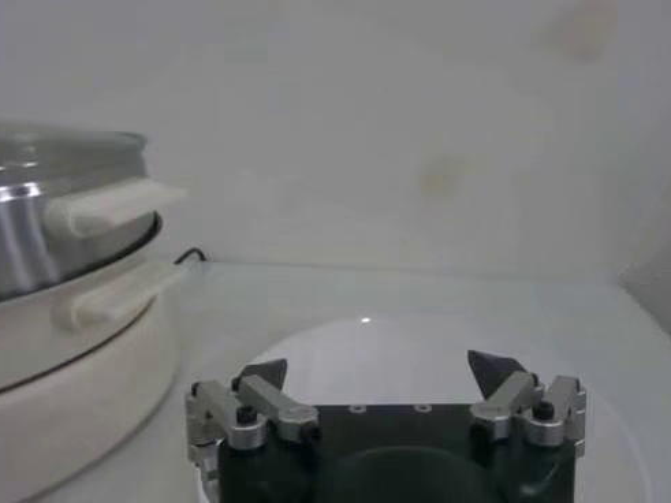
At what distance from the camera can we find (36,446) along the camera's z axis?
0.303 meters

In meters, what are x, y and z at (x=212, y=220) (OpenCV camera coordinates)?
(-0.182, -0.046, 0.681)

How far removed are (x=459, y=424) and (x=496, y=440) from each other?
0.50 inches

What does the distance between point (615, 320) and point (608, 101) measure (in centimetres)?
27.0

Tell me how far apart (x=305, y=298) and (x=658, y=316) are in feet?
1.698

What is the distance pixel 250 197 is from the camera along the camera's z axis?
0.657m

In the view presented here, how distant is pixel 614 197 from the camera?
58.1 cm

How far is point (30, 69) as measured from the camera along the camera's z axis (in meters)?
0.657

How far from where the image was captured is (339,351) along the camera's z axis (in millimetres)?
448

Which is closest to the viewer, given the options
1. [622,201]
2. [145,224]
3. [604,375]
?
[145,224]

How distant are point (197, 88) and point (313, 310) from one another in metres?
0.336

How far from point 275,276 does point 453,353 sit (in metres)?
0.291

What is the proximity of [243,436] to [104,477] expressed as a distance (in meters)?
0.265

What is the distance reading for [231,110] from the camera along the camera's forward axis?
0.616 meters

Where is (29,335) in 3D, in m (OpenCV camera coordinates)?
(-0.186, 0.051, 0.282)

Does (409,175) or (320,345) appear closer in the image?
(320,345)

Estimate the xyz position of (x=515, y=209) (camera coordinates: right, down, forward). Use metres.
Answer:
(0.248, -0.057, 0.607)

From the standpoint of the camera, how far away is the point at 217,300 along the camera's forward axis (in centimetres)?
59.0

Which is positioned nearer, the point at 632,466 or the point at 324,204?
the point at 632,466

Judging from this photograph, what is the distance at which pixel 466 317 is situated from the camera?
534 mm

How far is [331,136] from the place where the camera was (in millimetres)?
605

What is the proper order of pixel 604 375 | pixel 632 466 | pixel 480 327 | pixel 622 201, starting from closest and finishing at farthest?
pixel 632 466, pixel 604 375, pixel 480 327, pixel 622 201

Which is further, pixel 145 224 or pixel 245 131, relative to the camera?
pixel 245 131
